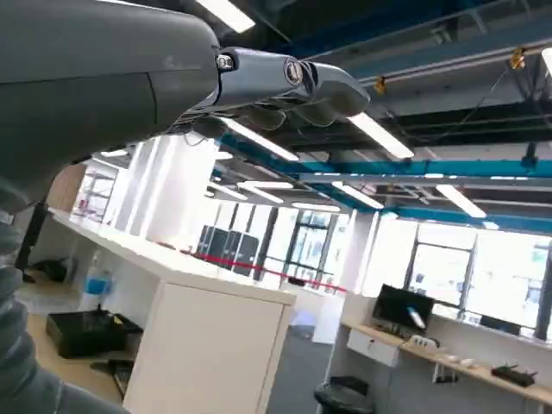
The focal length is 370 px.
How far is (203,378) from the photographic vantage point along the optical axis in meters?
0.438

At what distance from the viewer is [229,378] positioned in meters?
0.460

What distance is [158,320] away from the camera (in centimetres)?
40.3

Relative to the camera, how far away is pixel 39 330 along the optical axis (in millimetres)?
807

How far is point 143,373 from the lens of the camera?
1.295ft

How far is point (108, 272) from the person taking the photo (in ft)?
3.286

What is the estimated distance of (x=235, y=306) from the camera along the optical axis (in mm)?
460
